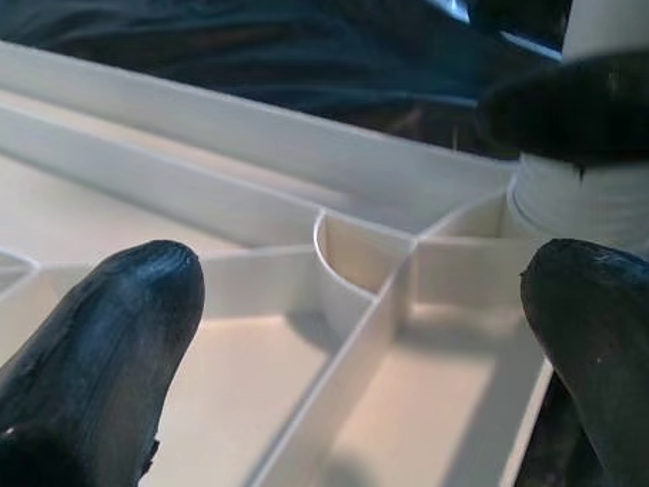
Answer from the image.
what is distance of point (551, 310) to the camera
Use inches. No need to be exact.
4
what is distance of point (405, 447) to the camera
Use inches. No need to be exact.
6
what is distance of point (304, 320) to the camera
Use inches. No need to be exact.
8
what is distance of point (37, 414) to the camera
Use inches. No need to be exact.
2
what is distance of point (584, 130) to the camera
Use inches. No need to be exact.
5
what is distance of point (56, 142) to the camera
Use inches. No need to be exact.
10
